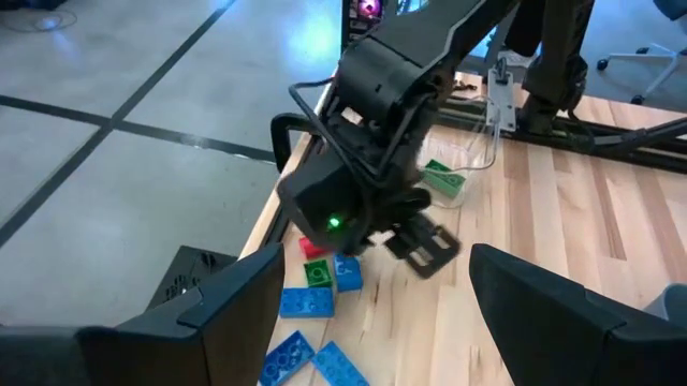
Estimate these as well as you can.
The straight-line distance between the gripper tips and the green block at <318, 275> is 35.0 cm.
